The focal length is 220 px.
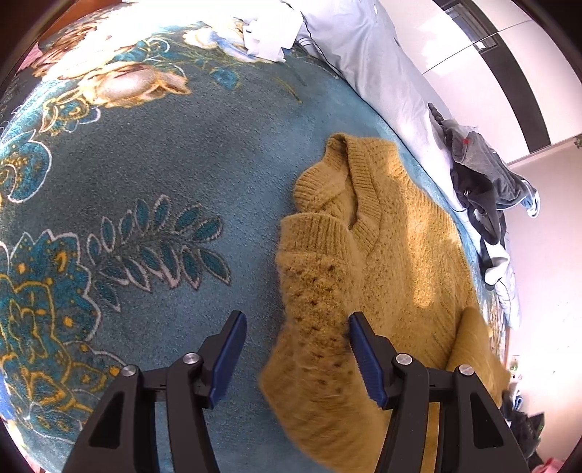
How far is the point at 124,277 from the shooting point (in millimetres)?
105

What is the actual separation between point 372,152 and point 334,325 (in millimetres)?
219

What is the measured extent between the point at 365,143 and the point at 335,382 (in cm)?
24.8

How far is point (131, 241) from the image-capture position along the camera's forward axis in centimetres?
11.1

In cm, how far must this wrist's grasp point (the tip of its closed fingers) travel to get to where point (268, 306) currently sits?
2.7

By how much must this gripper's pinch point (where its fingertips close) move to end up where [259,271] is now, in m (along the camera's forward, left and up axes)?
(0.023, 0.024, 0.024)

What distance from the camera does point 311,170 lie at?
17.5 centimetres

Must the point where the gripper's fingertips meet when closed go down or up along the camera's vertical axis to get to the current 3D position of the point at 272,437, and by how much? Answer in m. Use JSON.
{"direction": "down", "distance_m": 0.100}

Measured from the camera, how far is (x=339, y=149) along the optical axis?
224 mm

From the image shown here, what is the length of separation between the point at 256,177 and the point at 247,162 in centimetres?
1.6

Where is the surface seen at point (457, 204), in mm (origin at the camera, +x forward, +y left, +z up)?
(390, -360, 115)

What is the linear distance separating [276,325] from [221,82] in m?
0.245

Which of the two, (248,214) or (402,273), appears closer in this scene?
(248,214)

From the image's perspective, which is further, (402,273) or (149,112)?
(402,273)

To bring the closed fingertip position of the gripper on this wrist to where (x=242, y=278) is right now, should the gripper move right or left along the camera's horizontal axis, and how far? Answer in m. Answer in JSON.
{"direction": "left", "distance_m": 0.035}

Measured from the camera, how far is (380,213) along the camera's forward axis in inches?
8.32

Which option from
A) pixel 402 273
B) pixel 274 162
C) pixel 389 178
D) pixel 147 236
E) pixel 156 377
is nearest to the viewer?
pixel 156 377

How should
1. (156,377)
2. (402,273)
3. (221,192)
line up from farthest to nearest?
1. (402,273)
2. (221,192)
3. (156,377)

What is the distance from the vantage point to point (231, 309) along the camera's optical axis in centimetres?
13.7

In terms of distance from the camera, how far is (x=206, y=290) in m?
0.132

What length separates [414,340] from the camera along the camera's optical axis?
8.51 inches

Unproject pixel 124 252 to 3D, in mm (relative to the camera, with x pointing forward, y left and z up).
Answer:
(108, 104, 2)

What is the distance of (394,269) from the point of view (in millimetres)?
197

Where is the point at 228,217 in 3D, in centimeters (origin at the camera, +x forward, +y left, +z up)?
(15.0, 4.6, 2.8)

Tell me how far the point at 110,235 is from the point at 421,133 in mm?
467

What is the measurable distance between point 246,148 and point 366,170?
0.432ft

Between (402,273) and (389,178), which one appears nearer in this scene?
(402,273)
